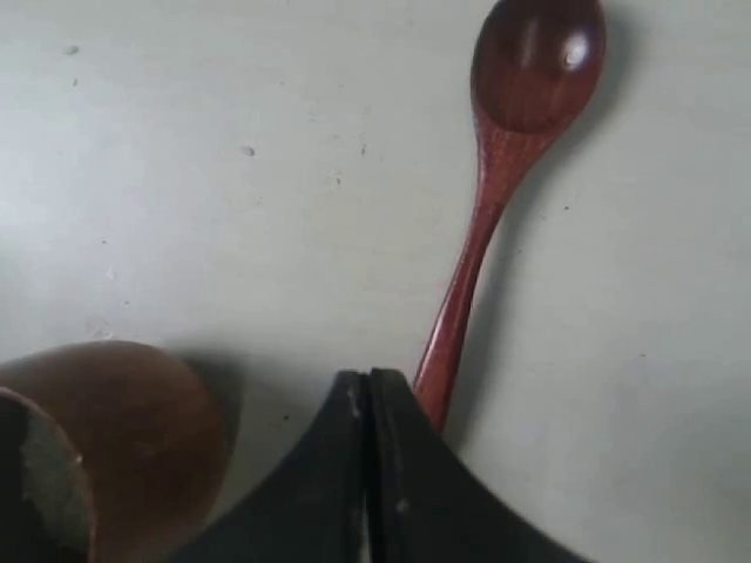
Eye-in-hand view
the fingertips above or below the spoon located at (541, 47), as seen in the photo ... below
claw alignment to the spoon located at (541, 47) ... right: 54 millimeters, then up: 70 millimeters
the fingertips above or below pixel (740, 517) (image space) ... above
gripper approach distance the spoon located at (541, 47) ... 90 millimeters
